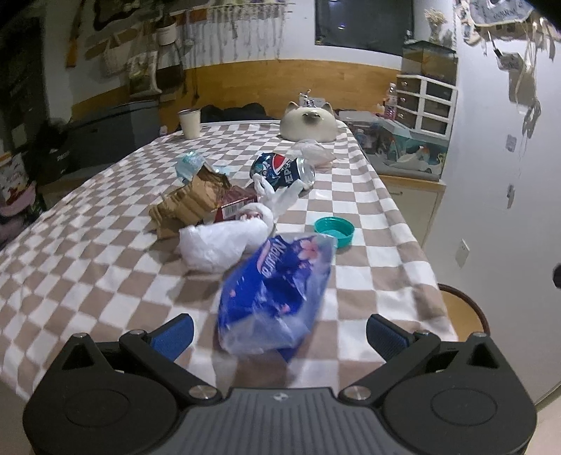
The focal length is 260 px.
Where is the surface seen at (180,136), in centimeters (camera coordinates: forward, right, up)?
(85.1, -37.0, 44.4)

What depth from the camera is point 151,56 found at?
1254mm

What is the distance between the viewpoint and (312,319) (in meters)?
0.198

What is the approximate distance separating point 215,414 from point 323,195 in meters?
0.402

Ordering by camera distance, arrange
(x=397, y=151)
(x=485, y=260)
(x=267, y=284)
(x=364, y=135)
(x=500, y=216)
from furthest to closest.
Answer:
(x=364, y=135) > (x=397, y=151) > (x=485, y=260) > (x=500, y=216) > (x=267, y=284)

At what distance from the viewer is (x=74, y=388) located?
0.048 metres

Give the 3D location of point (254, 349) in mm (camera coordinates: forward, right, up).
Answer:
(167, -18, -63)

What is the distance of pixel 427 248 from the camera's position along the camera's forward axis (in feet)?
4.405

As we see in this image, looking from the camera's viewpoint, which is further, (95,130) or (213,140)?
(95,130)

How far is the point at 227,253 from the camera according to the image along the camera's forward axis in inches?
9.78

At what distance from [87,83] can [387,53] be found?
7.718 ft

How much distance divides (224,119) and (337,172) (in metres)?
1.093

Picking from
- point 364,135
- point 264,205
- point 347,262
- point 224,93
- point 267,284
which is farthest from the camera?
point 224,93

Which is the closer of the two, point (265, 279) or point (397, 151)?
point (265, 279)

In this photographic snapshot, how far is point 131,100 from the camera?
1.483 meters

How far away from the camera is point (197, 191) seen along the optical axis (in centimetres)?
28.6

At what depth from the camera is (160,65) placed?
1.348 meters

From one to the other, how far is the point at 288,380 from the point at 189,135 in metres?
0.865

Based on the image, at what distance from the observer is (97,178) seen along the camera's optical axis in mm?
537

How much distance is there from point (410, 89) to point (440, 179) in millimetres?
498

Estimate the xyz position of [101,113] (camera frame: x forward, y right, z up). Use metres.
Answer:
(1.235, -1.185, 0.943)

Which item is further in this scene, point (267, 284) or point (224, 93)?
point (224, 93)

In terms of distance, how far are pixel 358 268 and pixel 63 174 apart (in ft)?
7.068
